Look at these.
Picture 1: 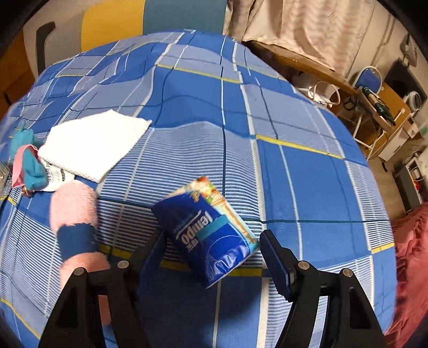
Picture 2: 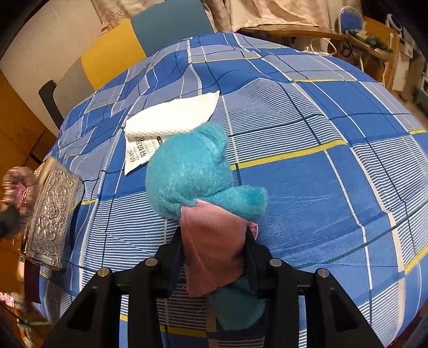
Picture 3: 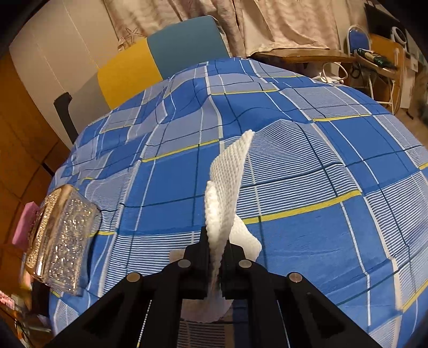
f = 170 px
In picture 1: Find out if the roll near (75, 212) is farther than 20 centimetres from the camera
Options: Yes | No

No

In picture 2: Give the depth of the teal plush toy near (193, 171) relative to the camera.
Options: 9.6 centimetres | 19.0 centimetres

9.6 centimetres

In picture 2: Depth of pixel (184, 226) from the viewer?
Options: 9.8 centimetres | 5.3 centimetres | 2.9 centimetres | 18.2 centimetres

9.8 centimetres

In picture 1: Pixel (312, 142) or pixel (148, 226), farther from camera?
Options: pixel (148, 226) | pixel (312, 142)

pixel (312, 142)

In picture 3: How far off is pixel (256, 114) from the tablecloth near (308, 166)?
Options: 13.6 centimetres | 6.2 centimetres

13.6 centimetres

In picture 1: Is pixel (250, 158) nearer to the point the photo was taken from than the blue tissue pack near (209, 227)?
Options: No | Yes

No

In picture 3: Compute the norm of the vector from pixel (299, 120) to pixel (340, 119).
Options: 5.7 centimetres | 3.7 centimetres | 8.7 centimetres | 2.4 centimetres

8.7 centimetres

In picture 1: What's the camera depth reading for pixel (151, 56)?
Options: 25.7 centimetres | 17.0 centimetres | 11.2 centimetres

25.7 centimetres

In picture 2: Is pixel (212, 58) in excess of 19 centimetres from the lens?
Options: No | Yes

Yes

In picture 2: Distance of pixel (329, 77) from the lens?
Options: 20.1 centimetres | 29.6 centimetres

20.1 centimetres

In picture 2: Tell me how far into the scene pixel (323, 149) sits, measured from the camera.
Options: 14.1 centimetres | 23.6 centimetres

14.1 centimetres

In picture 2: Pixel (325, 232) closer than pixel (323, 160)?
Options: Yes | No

Yes

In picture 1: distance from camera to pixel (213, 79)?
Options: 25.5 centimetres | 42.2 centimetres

25.5 centimetres

